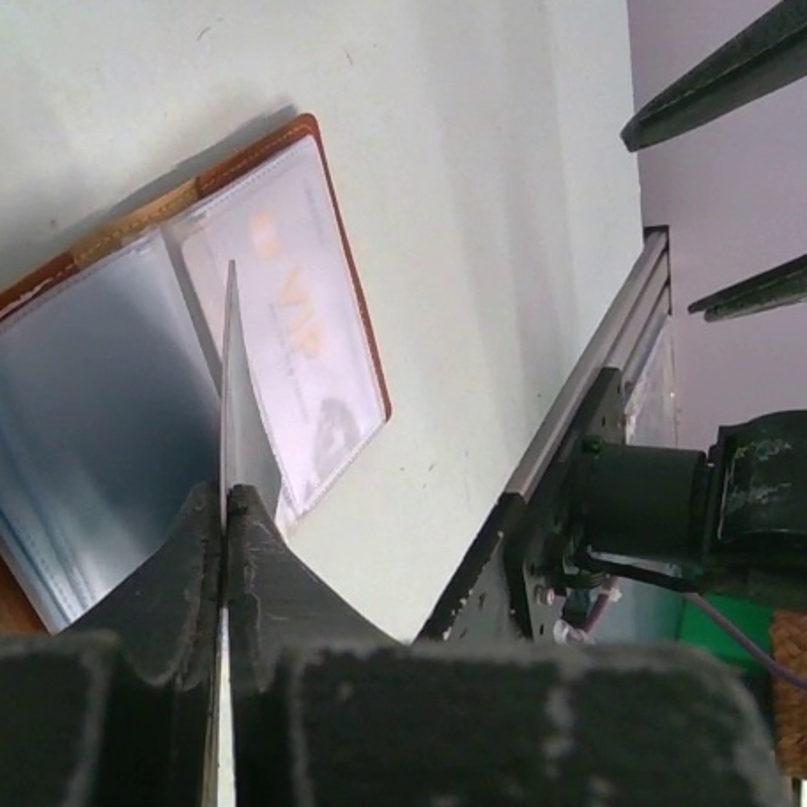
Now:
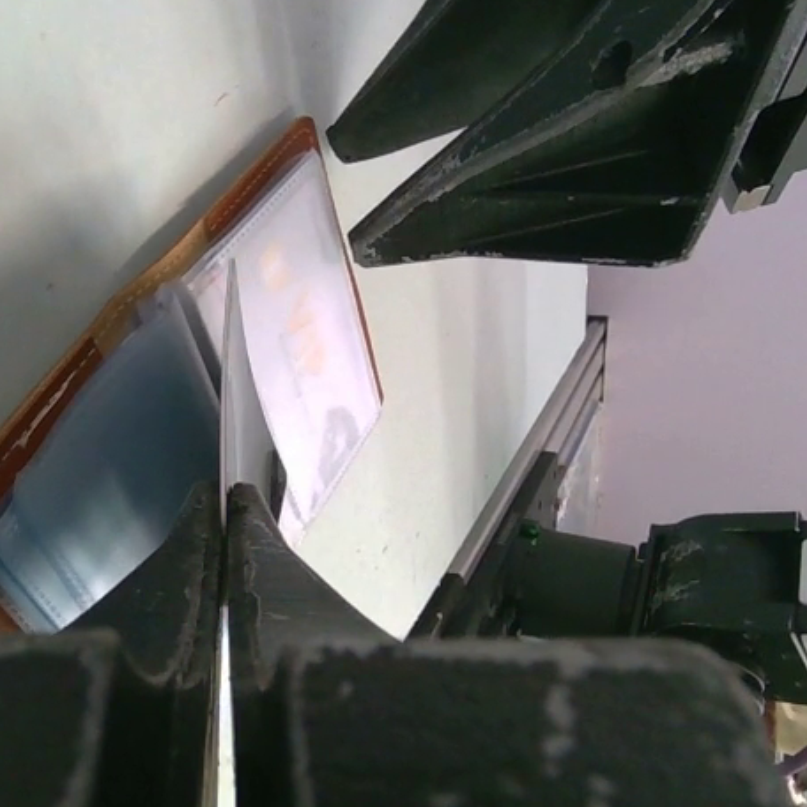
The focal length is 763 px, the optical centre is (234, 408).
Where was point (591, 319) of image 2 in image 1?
[650, 230]
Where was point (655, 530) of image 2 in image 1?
[724, 431]
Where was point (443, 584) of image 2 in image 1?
[501, 504]
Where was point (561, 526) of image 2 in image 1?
[632, 442]
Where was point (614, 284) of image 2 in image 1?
[672, 190]
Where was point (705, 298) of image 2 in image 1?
[774, 191]
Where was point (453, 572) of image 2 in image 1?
[512, 491]
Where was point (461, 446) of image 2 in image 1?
[507, 365]
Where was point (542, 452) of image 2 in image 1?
[603, 368]
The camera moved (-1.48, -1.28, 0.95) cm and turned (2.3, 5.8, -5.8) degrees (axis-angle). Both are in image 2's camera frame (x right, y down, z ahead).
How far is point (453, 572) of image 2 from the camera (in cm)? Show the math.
Match in image 1: (512, 491)
Lens distortion: small
Without the rotation = (512, 491) rotated by (-2.3, -5.8, 5.8) degrees = (418, 542)
Parallax in x = 418 - 453 = -35 px
Pixels from centre = 418 - 234 = 184 px
Depth = (focal length · move right - pixels from centre · move ahead) / parallax = (763 · (-1.48) - 184 · 0.95) / (-35) = (-1129.24 - 174.8) / (-35) = -1304.04 / (-35) = 37.3 cm
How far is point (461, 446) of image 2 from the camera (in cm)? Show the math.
Match in image 1: (507, 365)
Lens distortion: small
Without the rotation = (507, 365) rotated by (-2.3, -5.8, 5.8) degrees = (424, 420)
Parallax in x = 424 - 461 = -37 px
Pixels from centre = 424 - 234 = 190 px
Depth = (focal length · move right - pixels from centre · move ahead) / parallax = (763 · (-1.48) - 190 · 0.95) / (-37) = (-1129.24 - 180.5) / (-37) = -1309.74 / (-37) = 35.4 cm
